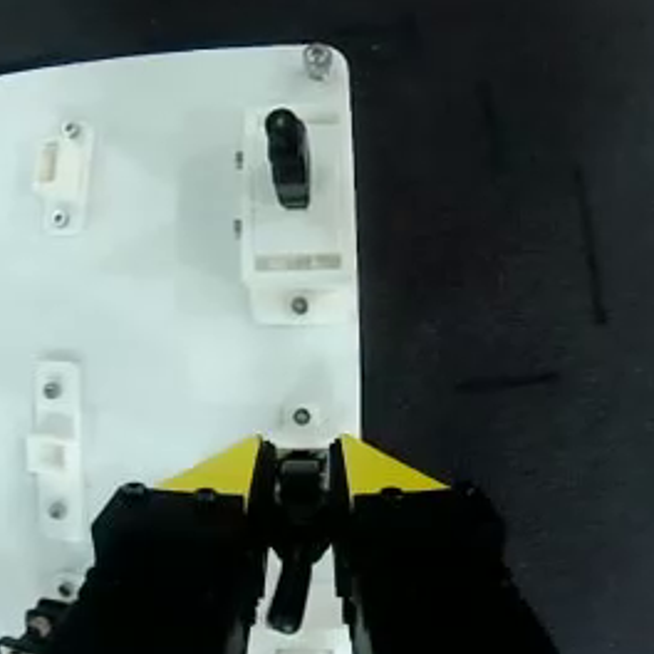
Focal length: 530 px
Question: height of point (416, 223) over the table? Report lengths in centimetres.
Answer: It's 0.0 cm up.

